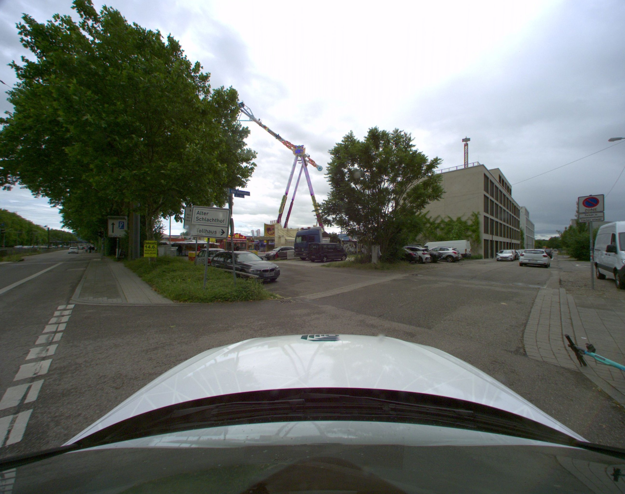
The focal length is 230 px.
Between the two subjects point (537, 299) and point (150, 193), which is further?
point (150, 193)

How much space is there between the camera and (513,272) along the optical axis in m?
13.5

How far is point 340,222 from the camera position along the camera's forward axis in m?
17.9

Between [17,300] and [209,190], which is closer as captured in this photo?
[17,300]

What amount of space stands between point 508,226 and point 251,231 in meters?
67.2

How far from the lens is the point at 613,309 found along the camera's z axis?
5.66 m

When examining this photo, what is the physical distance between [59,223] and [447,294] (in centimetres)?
9305

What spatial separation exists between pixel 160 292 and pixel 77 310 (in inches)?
88.1

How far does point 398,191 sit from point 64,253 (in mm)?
74966

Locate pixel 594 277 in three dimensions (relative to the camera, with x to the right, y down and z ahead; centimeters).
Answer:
(1356, 154, 1141)

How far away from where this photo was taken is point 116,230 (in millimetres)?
22400

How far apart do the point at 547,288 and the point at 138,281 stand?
16.0 metres

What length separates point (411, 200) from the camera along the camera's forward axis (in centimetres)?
1555

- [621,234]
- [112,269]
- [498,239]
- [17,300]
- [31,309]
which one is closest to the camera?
[31,309]

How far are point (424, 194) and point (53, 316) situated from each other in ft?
54.7

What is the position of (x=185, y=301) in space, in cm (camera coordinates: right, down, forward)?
(-390, 164, 693)

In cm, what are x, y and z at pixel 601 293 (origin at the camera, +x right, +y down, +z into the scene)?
(905, 151, 744)

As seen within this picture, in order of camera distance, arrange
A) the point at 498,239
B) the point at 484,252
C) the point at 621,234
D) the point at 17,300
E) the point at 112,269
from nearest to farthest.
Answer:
1. the point at 17,300
2. the point at 621,234
3. the point at 112,269
4. the point at 484,252
5. the point at 498,239

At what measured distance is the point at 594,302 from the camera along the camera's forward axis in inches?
246

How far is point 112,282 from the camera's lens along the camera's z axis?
9.36 m

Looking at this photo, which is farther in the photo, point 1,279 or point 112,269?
point 112,269

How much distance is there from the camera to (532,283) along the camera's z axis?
31.4 feet

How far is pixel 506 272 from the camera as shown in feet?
44.6
